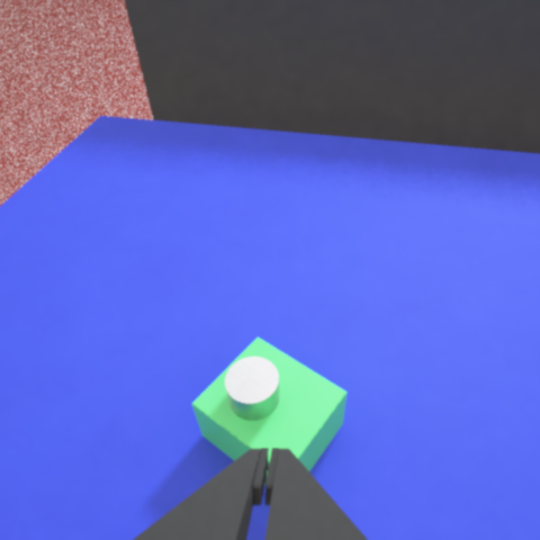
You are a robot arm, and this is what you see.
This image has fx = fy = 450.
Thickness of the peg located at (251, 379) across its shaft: 27 mm
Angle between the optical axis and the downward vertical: 46 degrees
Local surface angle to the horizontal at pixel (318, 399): 0 degrees
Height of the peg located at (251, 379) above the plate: 18 mm
